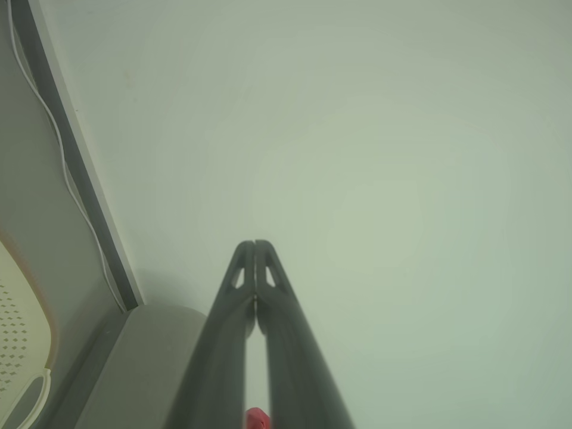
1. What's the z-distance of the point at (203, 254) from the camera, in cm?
85.9 cm.
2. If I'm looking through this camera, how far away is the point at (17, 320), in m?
0.413 m.
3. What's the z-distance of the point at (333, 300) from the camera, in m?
0.945 m.
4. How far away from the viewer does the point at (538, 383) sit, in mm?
1110 mm.
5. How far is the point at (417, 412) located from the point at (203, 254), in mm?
1158 mm.
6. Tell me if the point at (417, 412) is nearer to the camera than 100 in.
Yes.
